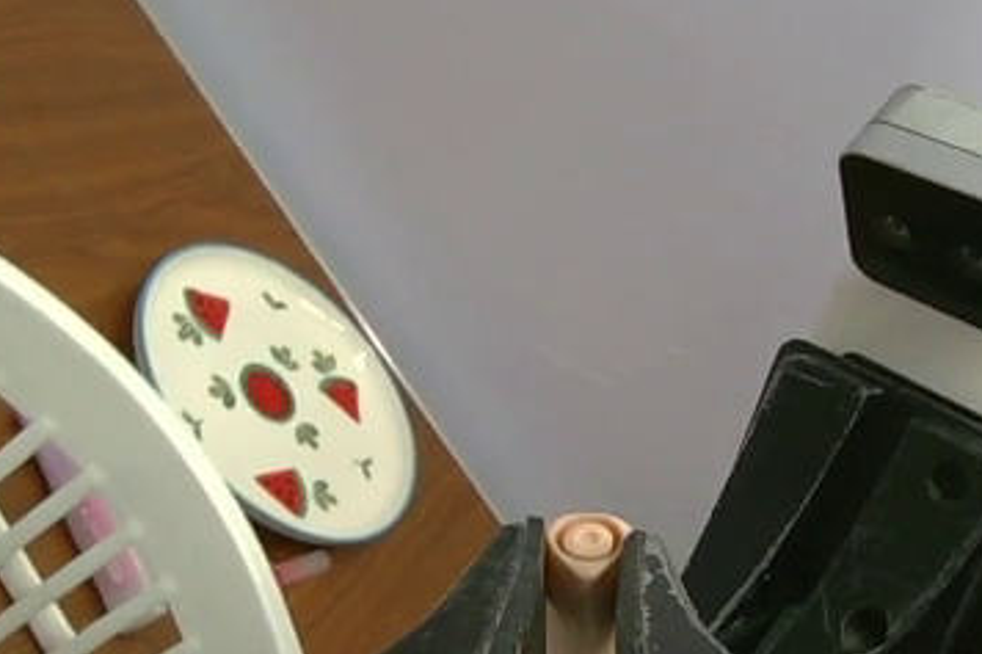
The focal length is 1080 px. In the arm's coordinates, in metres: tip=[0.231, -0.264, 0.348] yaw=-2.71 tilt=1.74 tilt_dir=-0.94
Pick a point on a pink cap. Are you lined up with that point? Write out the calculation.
Pink cap: pixel (583, 589)
Where the gripper would land if lowered vertically: (581, 553)
Error right in the picture ~ -0.001 m
Error up in the picture ~ -0.009 m
Picture right, in the arm's axes = (cos(yaw), sin(yaw)) = (cos(-2.71), sin(-2.71)) = (-0.908, -0.418)
Picture up, in the arm's axes = (-sin(yaw), cos(yaw)) = (0.418, -0.908)
Move = error right * picture right + error up * picture up = -0.001 * (-0.908, -0.418) + (-0.009) * (0.418, -0.908) = (-0.003, 0.009) m
Goal = tip + move = (0.231, -0.264) + (-0.003, 0.009) = (0.228, -0.255) m
Length of the move = sqrt((-0.003)**2 + 0.009**2) = 0.009 m
Lined up (within 0.02 m)? 0.009 < 0.02, so yes
